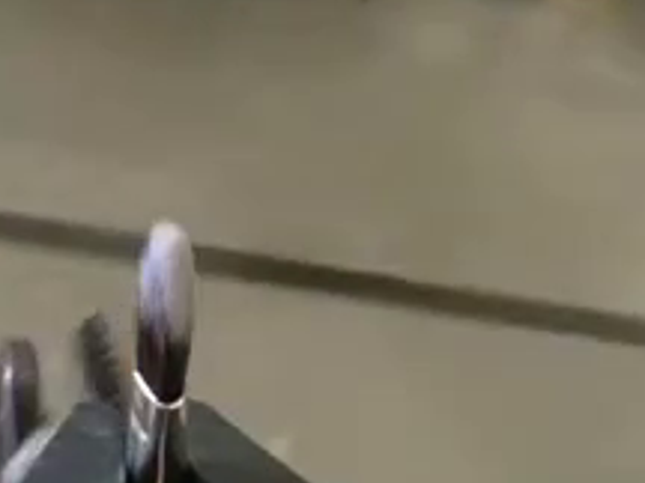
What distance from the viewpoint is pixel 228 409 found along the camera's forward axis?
1437mm

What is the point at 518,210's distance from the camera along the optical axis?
6.556 feet

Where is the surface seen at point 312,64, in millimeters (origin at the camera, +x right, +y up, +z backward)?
(-34, 395, -2256)

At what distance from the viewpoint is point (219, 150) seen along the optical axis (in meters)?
1.93

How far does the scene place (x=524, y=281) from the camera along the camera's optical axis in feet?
6.01

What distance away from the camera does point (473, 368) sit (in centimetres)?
163.5

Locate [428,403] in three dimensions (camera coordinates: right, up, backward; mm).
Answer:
(151, -247, -1552)

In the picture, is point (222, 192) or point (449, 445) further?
point (222, 192)

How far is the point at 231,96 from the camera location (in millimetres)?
2087

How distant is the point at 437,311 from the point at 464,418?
0.23m

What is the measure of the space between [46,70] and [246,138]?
0.45m

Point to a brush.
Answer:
[159, 403]

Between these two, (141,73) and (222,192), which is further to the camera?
(141,73)

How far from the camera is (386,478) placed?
1419 millimetres

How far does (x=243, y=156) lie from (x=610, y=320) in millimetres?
703

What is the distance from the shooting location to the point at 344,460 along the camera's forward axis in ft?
4.67

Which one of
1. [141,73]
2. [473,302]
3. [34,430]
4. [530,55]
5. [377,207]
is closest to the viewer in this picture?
[34,430]

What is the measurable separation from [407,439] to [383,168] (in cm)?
67.8
